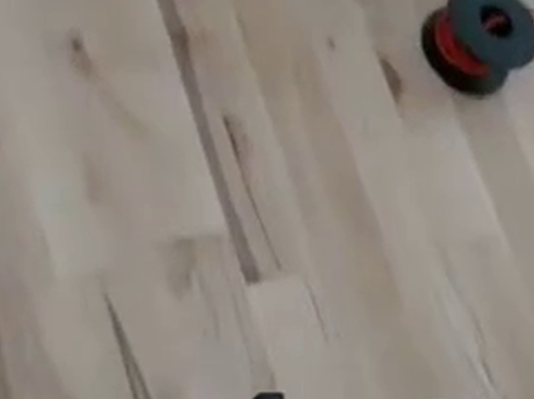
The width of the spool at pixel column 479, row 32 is 7 centimetres.
